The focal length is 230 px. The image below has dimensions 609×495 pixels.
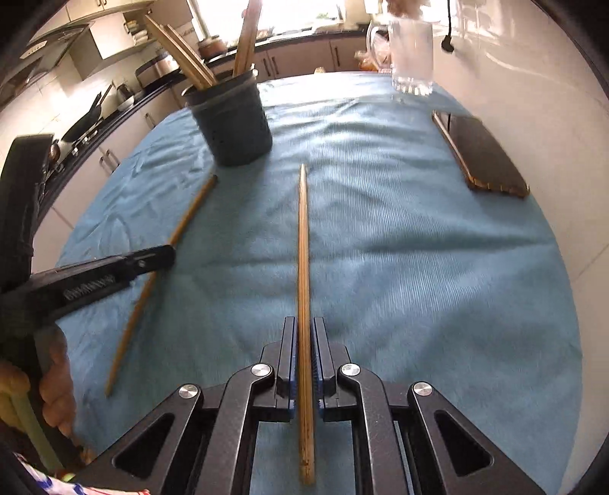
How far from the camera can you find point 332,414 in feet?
0.22

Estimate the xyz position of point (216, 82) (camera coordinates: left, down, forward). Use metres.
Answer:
(0.092, -0.199, 0.187)

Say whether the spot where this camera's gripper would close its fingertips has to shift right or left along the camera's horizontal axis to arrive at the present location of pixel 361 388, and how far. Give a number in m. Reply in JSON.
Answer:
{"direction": "right", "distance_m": 0.019}

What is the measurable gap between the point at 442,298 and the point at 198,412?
5.44 inches

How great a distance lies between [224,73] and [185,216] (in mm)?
176

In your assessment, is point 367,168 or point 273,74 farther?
point 273,74

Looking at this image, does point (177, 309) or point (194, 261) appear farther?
point (194, 261)

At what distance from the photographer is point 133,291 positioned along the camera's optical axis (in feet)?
0.58

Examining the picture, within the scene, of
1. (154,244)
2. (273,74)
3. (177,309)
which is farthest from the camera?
(273,74)

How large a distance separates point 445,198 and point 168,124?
615 mm

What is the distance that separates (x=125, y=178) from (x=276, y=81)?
39.7cm

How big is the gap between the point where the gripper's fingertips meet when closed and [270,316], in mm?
24

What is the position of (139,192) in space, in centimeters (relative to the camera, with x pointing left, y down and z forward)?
(23.7, -10.4, 27.4)

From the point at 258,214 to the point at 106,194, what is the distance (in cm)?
37.6

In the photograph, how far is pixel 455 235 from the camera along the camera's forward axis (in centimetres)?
14.4

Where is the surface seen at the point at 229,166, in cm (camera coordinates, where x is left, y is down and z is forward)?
(8.1, -11.0, 24.2)

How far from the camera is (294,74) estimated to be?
3.512 ft

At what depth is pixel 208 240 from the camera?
0.19 m

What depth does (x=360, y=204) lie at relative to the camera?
0.18 m

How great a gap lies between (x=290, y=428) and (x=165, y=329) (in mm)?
115

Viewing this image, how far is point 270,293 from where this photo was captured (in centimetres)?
15.1

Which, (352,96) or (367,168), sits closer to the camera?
(367,168)

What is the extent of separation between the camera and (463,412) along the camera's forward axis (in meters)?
0.08

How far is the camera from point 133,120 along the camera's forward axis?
0.89 meters

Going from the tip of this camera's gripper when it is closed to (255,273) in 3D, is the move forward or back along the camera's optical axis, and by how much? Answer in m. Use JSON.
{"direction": "forward", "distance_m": 0.032}

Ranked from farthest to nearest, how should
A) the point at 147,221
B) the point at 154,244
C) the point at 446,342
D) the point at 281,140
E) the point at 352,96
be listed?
the point at 352,96 → the point at 281,140 → the point at 147,221 → the point at 154,244 → the point at 446,342

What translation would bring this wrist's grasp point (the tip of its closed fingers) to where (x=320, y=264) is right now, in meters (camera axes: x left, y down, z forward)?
(-0.012, -0.036, 0.026)
